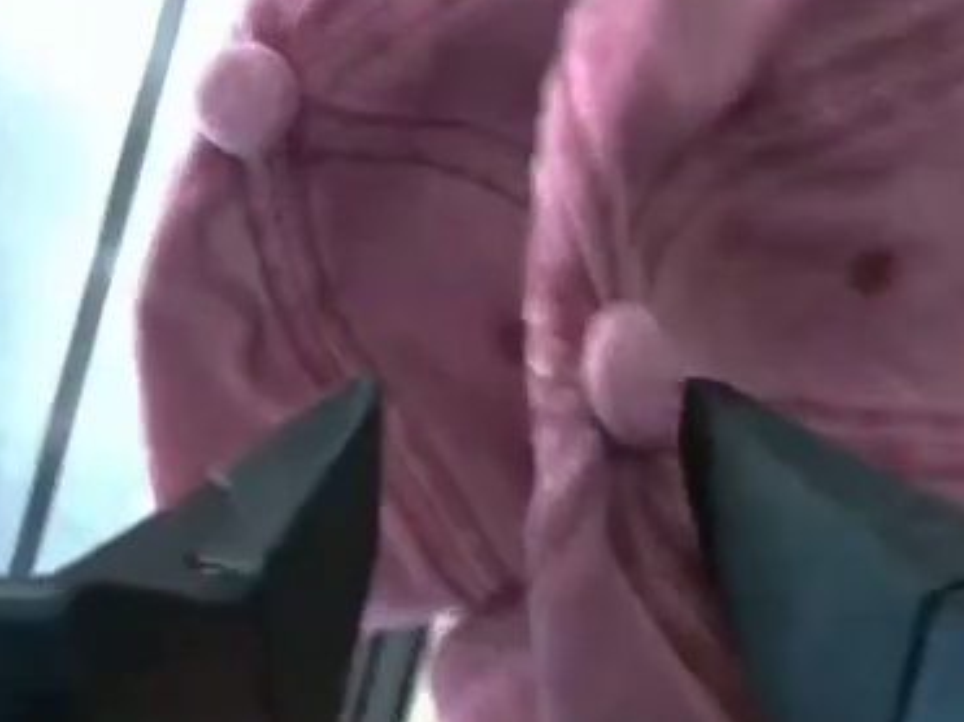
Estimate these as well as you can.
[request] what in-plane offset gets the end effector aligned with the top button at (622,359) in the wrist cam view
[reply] 0.7 centimetres to the right, 1.2 centimetres up
